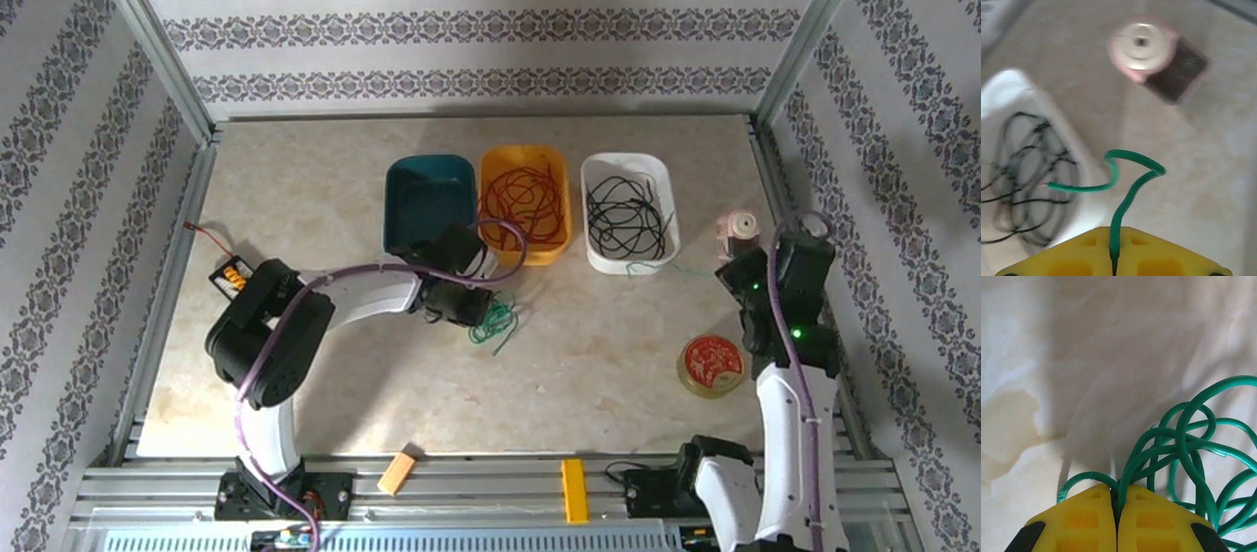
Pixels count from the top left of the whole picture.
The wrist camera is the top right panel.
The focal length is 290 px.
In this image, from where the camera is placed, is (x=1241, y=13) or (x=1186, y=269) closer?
(x=1186, y=269)

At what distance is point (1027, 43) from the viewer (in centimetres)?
47.9

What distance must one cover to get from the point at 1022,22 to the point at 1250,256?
0.485 m

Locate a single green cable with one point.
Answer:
(1143, 181)

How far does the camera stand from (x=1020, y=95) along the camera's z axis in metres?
0.416

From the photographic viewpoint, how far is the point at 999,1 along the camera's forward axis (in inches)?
19.80

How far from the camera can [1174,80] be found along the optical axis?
262 mm

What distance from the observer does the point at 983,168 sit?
413 mm

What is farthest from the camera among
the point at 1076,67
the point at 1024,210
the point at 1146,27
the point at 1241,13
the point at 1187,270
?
the point at 1076,67

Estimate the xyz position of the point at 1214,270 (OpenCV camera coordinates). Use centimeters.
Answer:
(2.1, 2.9, 6.6)

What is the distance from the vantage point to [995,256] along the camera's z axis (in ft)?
1.044

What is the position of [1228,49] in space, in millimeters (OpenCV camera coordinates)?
(113, -92, 305)

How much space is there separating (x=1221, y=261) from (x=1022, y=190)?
0.254 m

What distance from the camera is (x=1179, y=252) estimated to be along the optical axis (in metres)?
0.074

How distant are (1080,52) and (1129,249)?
371mm

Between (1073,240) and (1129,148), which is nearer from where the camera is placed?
(1073,240)

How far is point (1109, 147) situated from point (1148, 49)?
12.9 cm

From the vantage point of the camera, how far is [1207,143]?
28.7 centimetres
